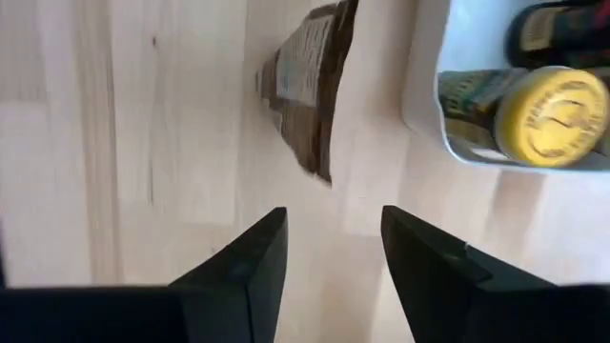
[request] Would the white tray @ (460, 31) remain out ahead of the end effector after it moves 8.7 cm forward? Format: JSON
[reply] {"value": true}
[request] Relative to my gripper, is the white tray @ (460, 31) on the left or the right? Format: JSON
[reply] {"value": "right"}
